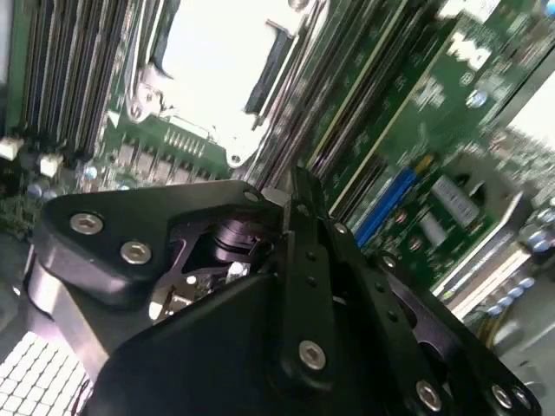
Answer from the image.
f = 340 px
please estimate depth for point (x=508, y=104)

The z-distance from the camera to point (x=508, y=104) is 166 mm.

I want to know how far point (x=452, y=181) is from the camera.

The camera is separated from point (x=452, y=181) by 152 mm.

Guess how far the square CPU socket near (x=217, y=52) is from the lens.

Measured from the camera, the square CPU socket near (x=217, y=52) is 153 mm away.

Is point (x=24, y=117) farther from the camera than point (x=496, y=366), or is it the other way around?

Checking point (x=24, y=117) against point (x=496, y=366), the farther from the camera turns out to be point (x=24, y=117).

